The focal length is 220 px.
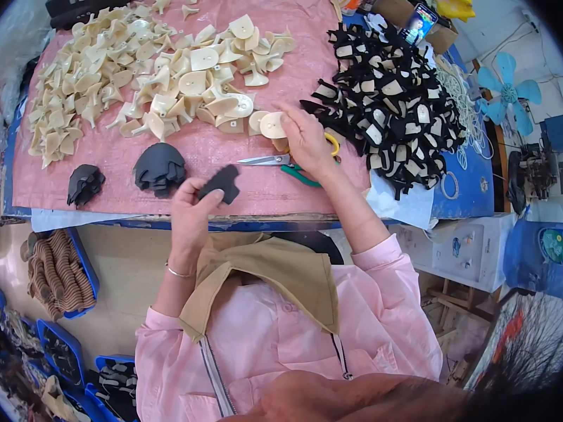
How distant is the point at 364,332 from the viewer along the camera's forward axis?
0.210 metres

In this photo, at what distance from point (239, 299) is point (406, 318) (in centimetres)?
21.9

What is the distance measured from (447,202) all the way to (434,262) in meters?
0.468

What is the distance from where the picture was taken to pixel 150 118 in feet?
0.996

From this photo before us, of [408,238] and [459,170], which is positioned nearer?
[459,170]

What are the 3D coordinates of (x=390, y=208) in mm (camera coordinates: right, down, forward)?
(243, -6, 439)

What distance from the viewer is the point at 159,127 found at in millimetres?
302

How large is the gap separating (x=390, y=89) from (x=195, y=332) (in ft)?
1.693

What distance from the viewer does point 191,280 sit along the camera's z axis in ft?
1.025

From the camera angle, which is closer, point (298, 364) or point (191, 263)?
point (298, 364)

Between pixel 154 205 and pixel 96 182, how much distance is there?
0.152m

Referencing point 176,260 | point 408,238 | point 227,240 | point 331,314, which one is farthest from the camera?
point 408,238

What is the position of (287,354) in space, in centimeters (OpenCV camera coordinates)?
(0.8, 15.2, 19.2)

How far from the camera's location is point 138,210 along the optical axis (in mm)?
349

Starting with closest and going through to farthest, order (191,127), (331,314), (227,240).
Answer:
(331,314), (191,127), (227,240)

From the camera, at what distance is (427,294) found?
124.1 centimetres

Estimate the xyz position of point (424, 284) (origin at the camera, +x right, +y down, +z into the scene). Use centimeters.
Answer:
(122.4, 61.8, 146.1)

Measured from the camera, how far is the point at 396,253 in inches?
13.06

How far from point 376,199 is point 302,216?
0.168m

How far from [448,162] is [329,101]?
1.324ft

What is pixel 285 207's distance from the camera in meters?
0.402

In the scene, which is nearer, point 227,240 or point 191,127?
point 191,127

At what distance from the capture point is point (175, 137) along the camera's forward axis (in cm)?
36.2
